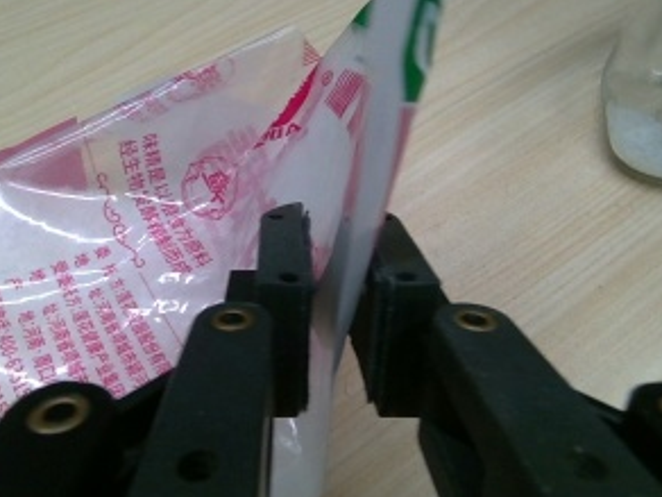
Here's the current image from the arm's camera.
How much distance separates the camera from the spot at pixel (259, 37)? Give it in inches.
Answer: 9.4 in
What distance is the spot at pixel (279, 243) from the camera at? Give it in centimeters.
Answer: 9.1 cm
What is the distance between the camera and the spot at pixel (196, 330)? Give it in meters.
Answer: 0.070 m
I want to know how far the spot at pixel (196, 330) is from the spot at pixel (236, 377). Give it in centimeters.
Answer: 1.2 cm
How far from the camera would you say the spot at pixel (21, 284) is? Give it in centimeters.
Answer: 10.4 cm
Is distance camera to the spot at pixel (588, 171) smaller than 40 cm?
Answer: Yep
